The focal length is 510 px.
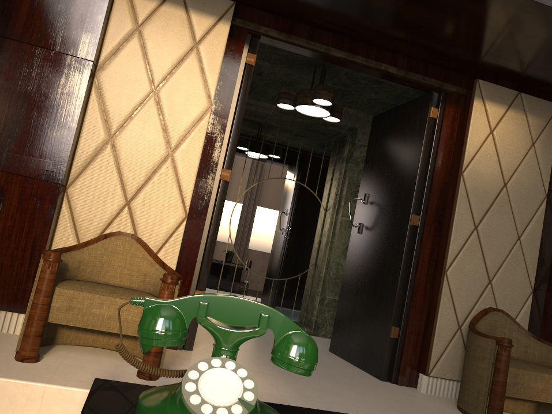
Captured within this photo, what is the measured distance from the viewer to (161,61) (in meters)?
2.61

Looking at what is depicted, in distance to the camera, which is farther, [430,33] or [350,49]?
[350,49]

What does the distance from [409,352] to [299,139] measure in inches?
94.2

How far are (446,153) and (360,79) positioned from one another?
1.05 meters

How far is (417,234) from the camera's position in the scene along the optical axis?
3.07m

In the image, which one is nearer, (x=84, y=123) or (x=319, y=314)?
(x=84, y=123)

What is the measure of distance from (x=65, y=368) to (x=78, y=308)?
0.74ft

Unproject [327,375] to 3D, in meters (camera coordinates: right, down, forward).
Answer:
(0.28, 0.93, 2.83)

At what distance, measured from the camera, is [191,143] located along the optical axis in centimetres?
263

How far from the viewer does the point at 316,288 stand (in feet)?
15.0

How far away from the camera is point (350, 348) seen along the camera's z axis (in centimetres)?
341

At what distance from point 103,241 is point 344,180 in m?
2.66

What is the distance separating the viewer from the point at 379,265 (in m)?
3.31

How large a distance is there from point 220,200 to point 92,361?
1072mm

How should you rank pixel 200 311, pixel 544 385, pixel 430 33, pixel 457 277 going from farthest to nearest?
pixel 457 277 → pixel 430 33 → pixel 544 385 → pixel 200 311

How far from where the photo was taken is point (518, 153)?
10.1ft

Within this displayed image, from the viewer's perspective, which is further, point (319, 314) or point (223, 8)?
point (319, 314)

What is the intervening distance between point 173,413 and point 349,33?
280cm

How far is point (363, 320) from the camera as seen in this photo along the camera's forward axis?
334cm

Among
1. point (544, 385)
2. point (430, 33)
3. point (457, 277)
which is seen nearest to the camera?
point (544, 385)

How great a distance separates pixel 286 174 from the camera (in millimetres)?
4732

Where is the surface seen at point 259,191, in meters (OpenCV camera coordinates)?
(-0.15, -0.14, 4.67)

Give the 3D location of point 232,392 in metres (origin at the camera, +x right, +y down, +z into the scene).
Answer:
(-0.04, 0.17, 0.47)
